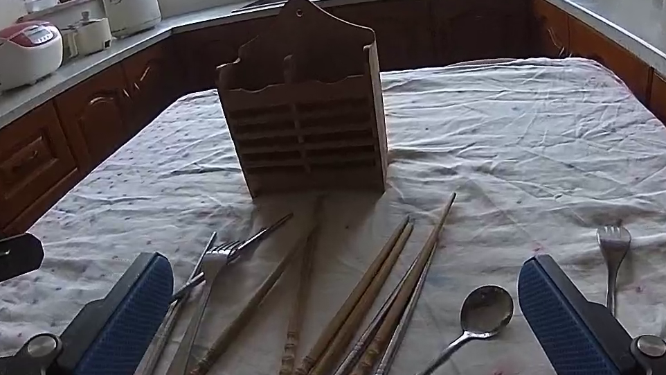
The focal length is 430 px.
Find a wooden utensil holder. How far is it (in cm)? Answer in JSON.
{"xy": [301, 103], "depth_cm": 38.2}
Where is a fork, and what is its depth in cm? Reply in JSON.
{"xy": [613, 238], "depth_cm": 27.0}
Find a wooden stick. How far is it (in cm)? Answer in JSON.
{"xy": [336, 322], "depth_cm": 26.0}
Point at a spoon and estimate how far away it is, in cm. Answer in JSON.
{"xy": [490, 306], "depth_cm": 23.9}
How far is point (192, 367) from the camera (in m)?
0.24
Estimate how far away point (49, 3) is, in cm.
156.0
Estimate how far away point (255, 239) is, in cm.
36.0
